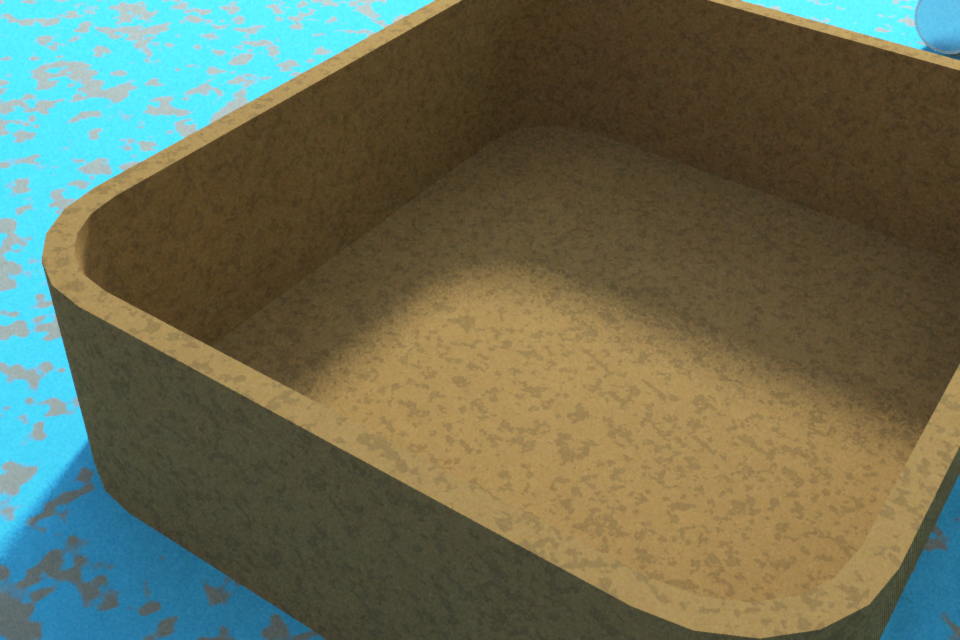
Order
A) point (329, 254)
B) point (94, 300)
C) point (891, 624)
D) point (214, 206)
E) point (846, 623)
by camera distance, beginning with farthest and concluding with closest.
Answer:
point (329, 254) > point (214, 206) > point (891, 624) > point (94, 300) > point (846, 623)

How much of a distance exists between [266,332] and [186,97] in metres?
0.164

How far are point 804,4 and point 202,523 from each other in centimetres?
42.2

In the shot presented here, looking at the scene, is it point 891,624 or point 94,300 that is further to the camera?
point 891,624

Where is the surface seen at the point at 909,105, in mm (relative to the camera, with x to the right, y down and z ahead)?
(141, -70, 374)

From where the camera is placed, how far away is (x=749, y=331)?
1.175 ft

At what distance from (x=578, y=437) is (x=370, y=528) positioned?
0.334ft

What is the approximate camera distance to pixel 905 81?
37.0 cm

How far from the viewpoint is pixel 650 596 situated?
19.7cm

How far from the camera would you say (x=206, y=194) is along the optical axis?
0.317 meters

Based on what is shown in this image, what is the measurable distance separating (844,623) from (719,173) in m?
0.258

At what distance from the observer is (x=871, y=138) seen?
387 mm

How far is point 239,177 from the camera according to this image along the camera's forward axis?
0.326m

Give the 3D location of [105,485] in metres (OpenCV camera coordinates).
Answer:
(-0.099, 0.044, 0.300)

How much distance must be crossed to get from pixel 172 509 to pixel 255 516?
0.034m

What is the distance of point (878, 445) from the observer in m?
0.320

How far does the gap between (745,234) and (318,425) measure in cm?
22.0

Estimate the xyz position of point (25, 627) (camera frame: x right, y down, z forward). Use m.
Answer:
(-0.107, 0.073, 0.269)

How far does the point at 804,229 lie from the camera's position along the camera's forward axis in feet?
1.325

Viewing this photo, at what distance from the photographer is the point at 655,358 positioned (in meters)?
0.347

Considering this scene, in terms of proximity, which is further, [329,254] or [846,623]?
[329,254]

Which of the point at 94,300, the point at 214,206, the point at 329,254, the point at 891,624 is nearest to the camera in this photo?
the point at 94,300
